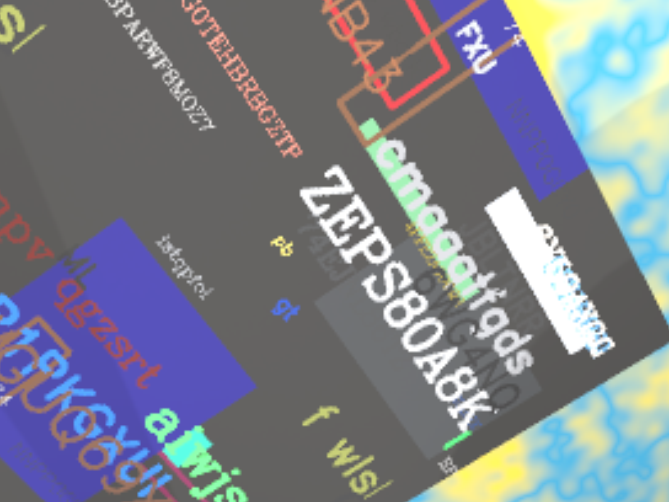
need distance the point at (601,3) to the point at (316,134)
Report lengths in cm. about 4.0 centimetres
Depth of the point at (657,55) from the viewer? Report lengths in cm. about 12.7 centimetres
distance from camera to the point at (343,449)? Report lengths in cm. about 12.7 centimetres
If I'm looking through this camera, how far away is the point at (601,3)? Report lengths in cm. about 12.3 centimetres
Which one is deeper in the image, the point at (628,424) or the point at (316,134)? the point at (628,424)
